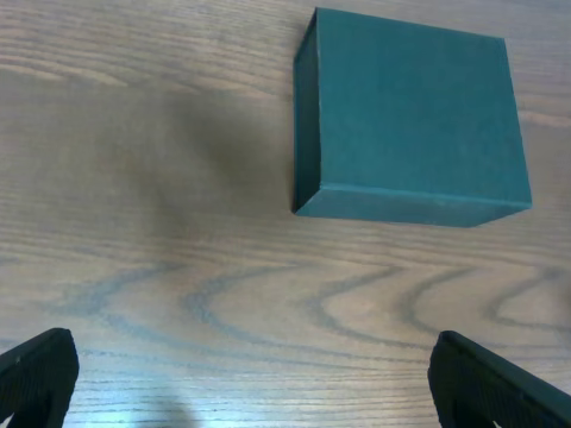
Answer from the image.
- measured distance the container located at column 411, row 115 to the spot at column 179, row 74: 0.23 meters.
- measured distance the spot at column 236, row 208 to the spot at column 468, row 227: 0.25 meters.
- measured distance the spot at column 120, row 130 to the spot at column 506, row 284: 0.43 meters.
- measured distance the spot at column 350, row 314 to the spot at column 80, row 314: 0.24 meters.
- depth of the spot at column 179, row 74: 0.40 meters.
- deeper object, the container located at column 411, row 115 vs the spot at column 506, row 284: The spot at column 506, row 284.
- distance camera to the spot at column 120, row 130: 0.36 meters.
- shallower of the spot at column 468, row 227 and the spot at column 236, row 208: The spot at column 236, row 208.
